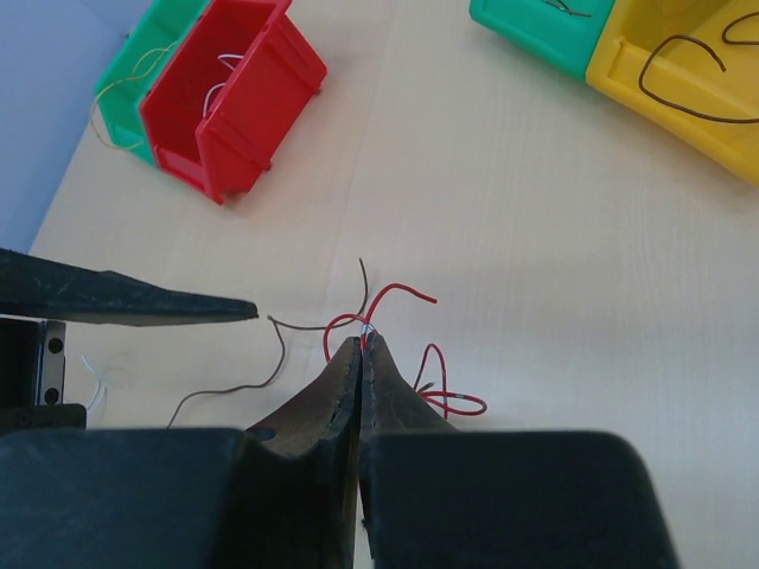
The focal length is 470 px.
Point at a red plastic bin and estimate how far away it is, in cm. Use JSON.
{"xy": [217, 153], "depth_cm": 40.3}
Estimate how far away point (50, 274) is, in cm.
14.3
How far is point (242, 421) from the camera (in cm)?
34.9
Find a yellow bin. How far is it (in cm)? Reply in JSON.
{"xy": [683, 76], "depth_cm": 23.7}
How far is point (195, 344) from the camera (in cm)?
40.2
